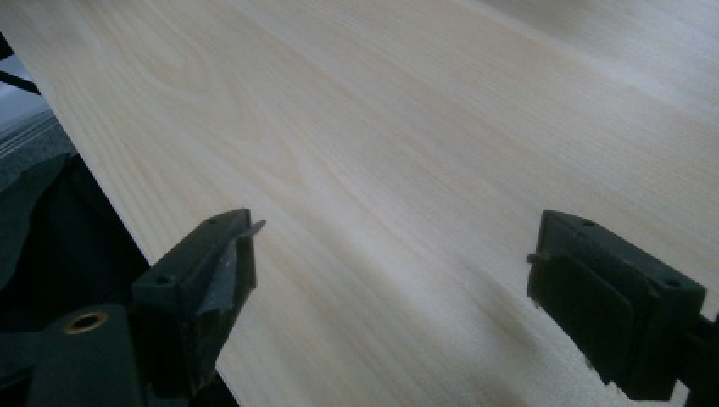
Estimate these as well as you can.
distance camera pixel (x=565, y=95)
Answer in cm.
Approximately 16 cm.
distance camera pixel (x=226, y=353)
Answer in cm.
Approximately 12 cm.
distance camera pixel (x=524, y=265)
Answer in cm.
Approximately 12 cm.
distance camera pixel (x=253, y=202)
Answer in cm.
Approximately 15 cm.
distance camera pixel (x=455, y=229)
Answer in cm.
Approximately 13 cm.
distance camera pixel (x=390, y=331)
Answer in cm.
Approximately 12 cm.
